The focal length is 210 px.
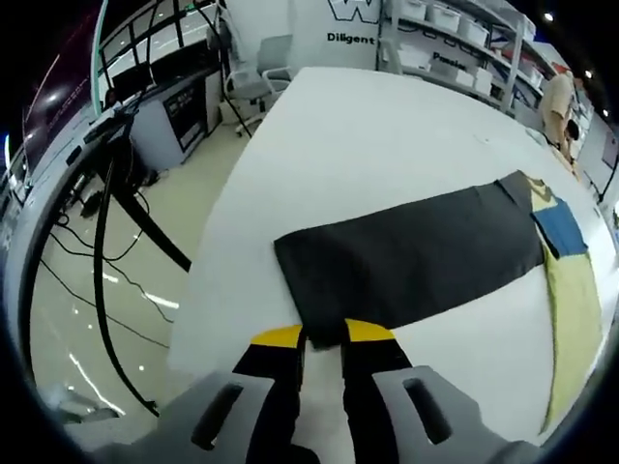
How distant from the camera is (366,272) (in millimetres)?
153

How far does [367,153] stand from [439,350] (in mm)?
296

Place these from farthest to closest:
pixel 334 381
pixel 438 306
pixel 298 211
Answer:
pixel 298 211 → pixel 438 306 → pixel 334 381

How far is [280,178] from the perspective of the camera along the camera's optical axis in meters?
0.27

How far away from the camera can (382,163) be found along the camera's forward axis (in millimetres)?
290

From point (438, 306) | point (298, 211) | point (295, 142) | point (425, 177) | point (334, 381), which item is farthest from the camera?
point (295, 142)

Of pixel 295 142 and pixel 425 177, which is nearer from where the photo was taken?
pixel 425 177

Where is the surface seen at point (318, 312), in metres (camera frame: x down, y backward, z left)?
(0.058, -0.139, -0.003)

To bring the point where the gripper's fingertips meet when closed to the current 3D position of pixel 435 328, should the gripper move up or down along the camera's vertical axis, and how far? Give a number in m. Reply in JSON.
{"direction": "down", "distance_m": 0.026}

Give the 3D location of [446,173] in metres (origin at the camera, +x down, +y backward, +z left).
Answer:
(-0.096, -0.276, -0.217)

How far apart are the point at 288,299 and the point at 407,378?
0.380 feet

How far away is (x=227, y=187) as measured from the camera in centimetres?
26.0

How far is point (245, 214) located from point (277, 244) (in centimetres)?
6.6

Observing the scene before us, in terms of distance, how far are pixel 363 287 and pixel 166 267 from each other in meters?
1.30

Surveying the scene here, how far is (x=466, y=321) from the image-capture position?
12.8 centimetres

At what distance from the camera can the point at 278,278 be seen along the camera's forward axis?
0.550ft

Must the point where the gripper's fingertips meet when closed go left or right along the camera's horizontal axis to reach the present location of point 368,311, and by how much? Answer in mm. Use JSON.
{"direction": "right", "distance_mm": 41}

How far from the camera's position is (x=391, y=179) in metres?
0.26

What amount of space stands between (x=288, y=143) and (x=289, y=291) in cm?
27.8

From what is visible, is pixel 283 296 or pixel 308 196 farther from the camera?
pixel 308 196

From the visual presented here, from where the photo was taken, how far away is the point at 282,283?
0.17 m

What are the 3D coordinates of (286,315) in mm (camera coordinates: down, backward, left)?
(63, -146, 21)

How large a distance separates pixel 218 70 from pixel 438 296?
2350mm

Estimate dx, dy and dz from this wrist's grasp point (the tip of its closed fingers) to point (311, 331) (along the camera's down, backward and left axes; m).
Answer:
(0.019, -0.008, -0.001)

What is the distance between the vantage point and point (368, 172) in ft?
0.89

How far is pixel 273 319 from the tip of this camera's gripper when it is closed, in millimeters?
38

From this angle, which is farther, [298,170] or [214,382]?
[298,170]
